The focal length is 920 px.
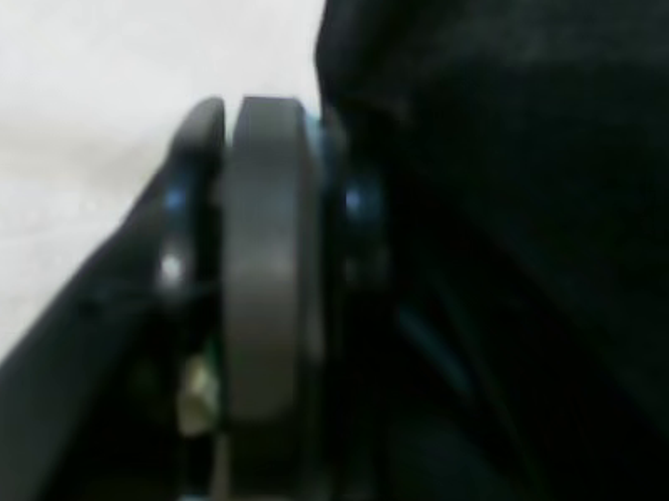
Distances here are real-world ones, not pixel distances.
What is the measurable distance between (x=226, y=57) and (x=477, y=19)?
0.106ft

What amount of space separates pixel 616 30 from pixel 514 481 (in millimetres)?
66

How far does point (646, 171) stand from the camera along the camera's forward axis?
0.383 feet

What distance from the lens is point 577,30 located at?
0.113 meters

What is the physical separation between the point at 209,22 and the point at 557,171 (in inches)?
1.91

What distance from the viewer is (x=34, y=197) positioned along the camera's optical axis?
0.127 meters

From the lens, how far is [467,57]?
0.116 m

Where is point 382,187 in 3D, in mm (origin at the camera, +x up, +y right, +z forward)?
(6, 5, 94)

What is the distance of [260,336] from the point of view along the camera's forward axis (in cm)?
8.6

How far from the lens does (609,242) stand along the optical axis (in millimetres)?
120

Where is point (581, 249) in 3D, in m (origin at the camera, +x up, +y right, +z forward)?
(0.000, 0.032, 0.120)

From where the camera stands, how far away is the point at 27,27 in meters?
0.121

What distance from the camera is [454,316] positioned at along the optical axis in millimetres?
80

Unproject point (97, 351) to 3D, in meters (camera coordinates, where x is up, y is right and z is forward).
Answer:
(-0.009, -0.020, 0.077)

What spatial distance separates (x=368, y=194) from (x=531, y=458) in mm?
35

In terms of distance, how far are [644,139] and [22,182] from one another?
8.3 centimetres

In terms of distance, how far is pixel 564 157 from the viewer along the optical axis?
4.62 inches
